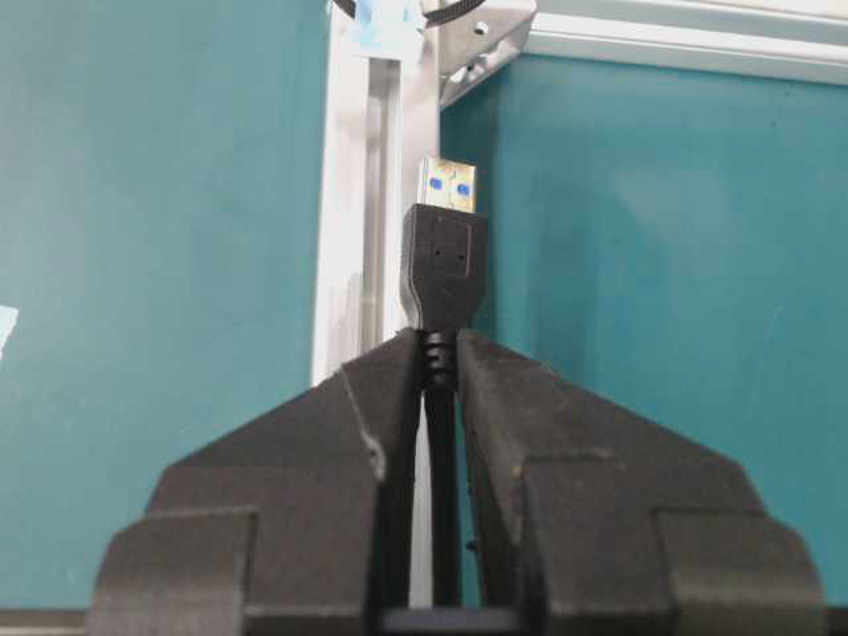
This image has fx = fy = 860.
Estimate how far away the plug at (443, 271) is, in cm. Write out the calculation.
Physical size ≈ 1.6 cm
Edge pixels: (402, 270), (486, 273)
Size in pixels = √((486 - 402)² + (273 - 270)²) = 84 px
Depth = focal length · physical size / size in pixels = 860 · 1.6 / 84 = 16.4 cm
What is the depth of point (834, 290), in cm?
25.2
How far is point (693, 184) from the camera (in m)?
0.258
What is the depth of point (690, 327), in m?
0.241
